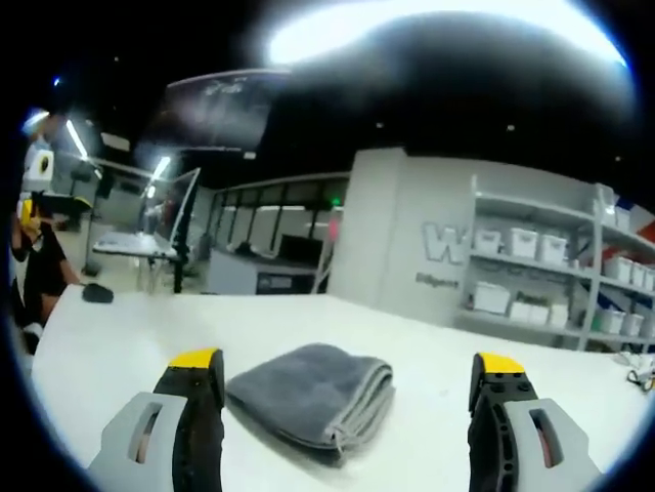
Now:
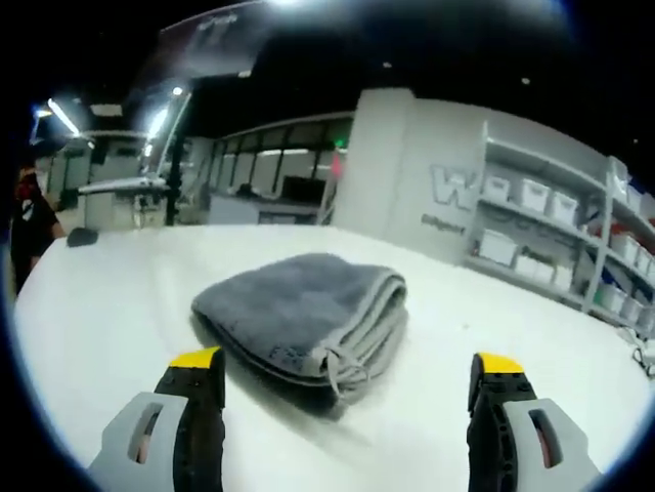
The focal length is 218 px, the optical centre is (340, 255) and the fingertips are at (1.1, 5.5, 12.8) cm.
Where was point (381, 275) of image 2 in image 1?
[373, 365]
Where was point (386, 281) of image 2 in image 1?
[377, 370]
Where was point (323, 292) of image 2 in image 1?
[327, 382]
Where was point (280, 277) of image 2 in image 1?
[290, 368]
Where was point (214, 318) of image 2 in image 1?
[243, 400]
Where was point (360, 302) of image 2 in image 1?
[356, 391]
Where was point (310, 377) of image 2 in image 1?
[321, 443]
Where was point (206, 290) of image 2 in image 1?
[232, 377]
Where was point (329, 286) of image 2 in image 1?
[331, 376]
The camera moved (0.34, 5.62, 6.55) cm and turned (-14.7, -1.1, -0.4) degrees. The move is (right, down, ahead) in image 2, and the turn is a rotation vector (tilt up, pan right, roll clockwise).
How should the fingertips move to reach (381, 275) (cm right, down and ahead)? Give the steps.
Match in image 1: (373, 365)
Lens distortion: too large to triangulate
Depth by eye ≈ 21.8 cm
Right of the camera = (x − centre x) × depth ÷ focal length = (381 − 340) × 21.8 ÷ 218 = 4.1 cm
Down from the camera = (y − centre y) × depth ÷ focal length = (275 − 255) × 21.8 ÷ 218 = 2.0 cm
From the fingertips = (right, down, depth) − fingertips = (4.1, 2.0, 21.8) − (1.1, 5.5, 12.8) = (3.0, -3.5, 9.0) cm
If I closed now, would that point be between the fingertips? no
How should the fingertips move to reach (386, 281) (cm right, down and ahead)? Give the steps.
Match in image 1: (377, 370)
Lens distortion: too large to triangulate
Depth by eye ≈ 21.3 cm
Right of the camera = (x − centre x) × depth ÷ focal length = (386 − 340) × 21.3 ÷ 218 = 4.5 cm
Down from the camera = (y − centre y) × depth ÷ focal length = (281 − 255) × 21.3 ÷ 218 = 2.5 cm
From the fingertips = (right, down, depth) − fingertips = (4.5, 2.5, 21.3) − (1.1, 5.5, 12.8) = (3.4, -3.0, 8.5) cm
If I closed now, would that point be between the fingertips? no
